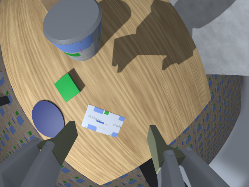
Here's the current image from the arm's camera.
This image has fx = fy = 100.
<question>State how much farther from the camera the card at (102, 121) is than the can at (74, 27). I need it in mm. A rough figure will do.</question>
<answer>132</answer>
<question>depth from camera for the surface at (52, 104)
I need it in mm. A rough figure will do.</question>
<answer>179</answer>
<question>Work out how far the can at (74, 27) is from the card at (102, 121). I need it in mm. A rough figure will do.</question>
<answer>184</answer>
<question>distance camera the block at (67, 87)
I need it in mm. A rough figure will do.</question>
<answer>172</answer>
